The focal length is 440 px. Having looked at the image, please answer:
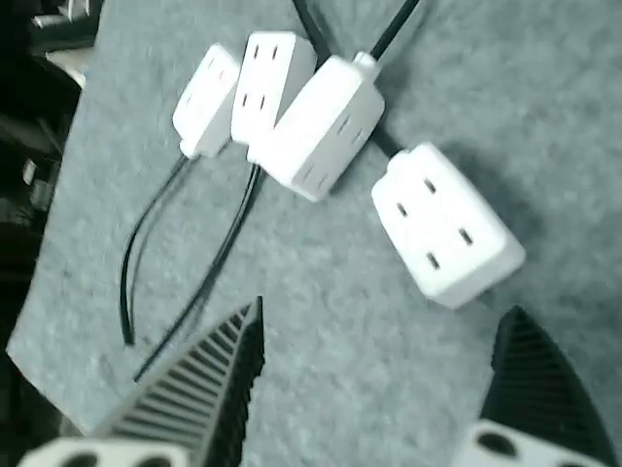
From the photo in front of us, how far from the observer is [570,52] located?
144 mm

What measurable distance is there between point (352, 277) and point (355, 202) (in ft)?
0.102

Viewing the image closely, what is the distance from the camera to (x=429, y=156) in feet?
0.475

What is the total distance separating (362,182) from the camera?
0.597 feet

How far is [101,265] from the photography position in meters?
0.300

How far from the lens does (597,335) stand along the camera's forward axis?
132 millimetres

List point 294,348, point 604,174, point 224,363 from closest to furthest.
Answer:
point 224,363
point 604,174
point 294,348

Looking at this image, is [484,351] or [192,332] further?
[192,332]

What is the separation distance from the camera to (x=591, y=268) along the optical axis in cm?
13.4

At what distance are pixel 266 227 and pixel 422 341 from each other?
8.9 cm

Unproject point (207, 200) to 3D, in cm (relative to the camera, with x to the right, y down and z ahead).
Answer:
(-5.1, -1.7, 23.8)

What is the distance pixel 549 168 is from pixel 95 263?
0.276 metres

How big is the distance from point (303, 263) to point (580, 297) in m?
0.102

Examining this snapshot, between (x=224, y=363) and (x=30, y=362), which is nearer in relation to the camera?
(x=224, y=363)

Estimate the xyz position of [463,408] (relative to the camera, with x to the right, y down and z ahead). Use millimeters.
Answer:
(56, 60, 152)

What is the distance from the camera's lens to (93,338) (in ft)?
0.972

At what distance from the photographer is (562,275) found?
0.138 meters

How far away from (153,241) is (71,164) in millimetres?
120

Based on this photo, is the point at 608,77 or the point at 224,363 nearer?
the point at 224,363

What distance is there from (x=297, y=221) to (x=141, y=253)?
11.8cm

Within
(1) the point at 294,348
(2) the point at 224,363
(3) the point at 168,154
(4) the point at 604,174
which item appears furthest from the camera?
(3) the point at 168,154

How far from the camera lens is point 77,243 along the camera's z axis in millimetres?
317

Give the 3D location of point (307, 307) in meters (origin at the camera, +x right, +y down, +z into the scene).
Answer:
(0.003, 0.032, 0.187)
